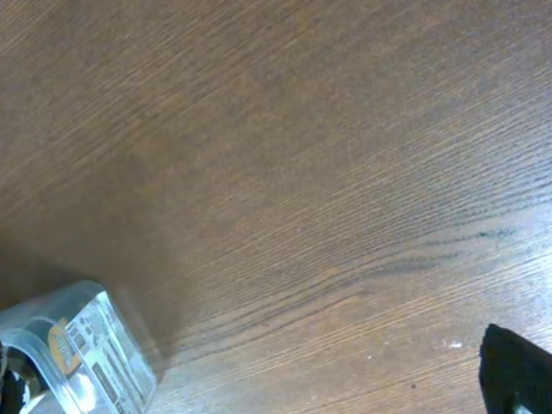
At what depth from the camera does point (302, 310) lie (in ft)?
1.095

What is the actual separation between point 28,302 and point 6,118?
0.498 feet

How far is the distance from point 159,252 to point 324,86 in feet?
0.545

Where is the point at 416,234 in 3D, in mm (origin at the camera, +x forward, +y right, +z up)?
(306, 89, -17)

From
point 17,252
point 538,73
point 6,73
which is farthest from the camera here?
point 17,252

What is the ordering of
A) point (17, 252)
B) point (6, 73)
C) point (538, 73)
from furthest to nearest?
point (17, 252)
point (6, 73)
point (538, 73)

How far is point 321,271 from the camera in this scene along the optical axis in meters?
0.322

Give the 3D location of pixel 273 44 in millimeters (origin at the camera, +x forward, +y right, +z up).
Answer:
(280, -2, 100)

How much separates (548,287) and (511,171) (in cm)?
8.0

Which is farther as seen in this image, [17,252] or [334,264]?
[17,252]

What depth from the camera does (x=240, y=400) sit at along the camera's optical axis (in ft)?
1.198

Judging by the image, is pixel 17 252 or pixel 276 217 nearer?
pixel 276 217

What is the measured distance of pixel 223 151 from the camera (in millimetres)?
304

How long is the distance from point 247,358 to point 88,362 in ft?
0.386

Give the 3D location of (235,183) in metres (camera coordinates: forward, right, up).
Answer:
(0.310, -0.028, 0.016)

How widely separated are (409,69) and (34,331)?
279 mm

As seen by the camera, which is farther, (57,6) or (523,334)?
(523,334)

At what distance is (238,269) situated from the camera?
0.329m

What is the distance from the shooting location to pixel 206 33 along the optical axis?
0.282 meters

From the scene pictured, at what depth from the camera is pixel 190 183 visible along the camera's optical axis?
31.4 cm

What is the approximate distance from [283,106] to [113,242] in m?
0.164

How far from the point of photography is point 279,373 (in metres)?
0.353

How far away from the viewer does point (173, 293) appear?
34.3cm
